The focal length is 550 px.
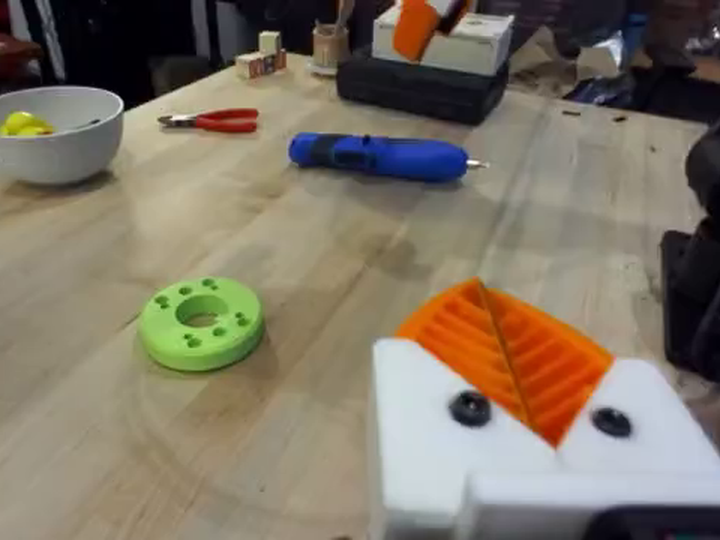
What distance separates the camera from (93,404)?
1.156 ft

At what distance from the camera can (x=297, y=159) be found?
2.095 feet

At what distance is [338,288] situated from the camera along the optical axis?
0.466m

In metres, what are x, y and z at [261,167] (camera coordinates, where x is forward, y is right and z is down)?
(0.650, -0.117, -0.122)

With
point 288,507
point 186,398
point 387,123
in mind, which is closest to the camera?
point 288,507

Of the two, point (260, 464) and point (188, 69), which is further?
point (188, 69)

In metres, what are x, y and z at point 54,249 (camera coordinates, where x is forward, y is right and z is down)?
(0.493, -0.279, -0.018)

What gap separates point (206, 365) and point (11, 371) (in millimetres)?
135

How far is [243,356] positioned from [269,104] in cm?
54.7

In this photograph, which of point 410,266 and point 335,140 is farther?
point 335,140

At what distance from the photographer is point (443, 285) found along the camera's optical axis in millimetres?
479

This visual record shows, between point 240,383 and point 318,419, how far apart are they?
62 mm

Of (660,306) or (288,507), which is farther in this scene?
(660,306)

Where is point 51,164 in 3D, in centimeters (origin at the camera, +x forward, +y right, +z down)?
(54.2, -30.9, -10.6)

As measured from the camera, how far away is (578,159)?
71.8cm

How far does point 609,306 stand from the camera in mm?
470

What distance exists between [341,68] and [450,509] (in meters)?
0.819

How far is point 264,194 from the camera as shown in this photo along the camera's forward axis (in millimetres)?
597

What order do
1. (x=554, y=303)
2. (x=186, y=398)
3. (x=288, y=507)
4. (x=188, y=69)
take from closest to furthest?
(x=288, y=507) < (x=186, y=398) < (x=554, y=303) < (x=188, y=69)

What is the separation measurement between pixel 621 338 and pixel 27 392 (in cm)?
43.6

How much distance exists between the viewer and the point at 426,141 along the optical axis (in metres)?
0.624

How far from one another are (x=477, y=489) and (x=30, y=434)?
13.40 inches

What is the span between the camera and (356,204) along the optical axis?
0.588 m
